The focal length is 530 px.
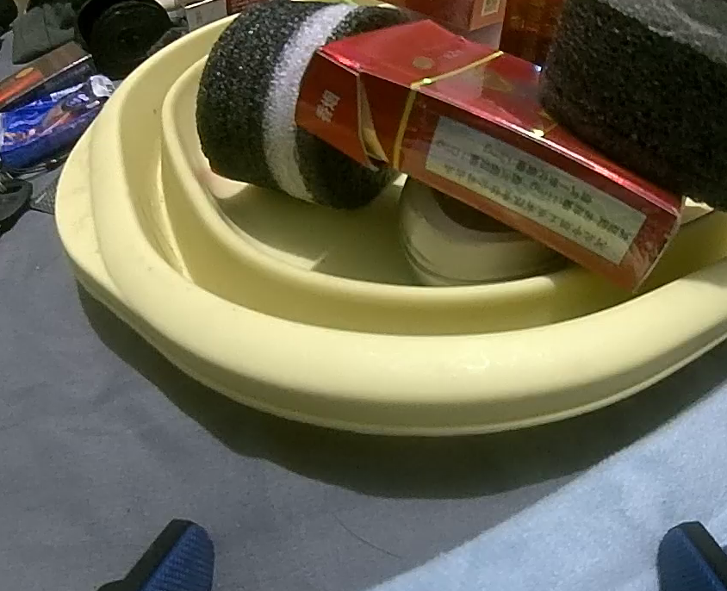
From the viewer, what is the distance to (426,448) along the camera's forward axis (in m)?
0.120

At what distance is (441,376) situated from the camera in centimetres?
9.3

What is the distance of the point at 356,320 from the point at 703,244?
106mm

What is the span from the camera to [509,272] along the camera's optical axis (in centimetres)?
12.6

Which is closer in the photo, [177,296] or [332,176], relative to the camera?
[177,296]

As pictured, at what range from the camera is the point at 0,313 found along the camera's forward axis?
16.1 centimetres

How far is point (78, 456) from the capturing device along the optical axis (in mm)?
123

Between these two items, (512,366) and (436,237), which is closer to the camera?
(512,366)

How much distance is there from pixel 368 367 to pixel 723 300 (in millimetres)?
82

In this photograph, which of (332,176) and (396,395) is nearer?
(396,395)

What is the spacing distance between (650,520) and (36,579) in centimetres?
15.0

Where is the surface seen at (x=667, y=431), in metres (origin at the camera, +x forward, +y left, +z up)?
(0.114, -0.076, -0.032)

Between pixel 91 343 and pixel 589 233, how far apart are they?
140mm

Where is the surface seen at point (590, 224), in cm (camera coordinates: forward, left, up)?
(10.3, -4.6, 1.6)

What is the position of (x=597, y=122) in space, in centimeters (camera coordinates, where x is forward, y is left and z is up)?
(9.8, -4.6, 3.7)

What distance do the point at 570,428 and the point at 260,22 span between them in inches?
5.40

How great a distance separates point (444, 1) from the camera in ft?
0.554

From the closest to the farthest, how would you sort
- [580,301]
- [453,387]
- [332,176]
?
[453,387] → [580,301] → [332,176]

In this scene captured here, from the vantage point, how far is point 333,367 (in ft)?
0.313

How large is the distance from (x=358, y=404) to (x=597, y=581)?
62 mm

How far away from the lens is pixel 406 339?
96 mm

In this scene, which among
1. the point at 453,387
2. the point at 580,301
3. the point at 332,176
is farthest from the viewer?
the point at 332,176

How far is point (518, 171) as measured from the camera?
106 millimetres
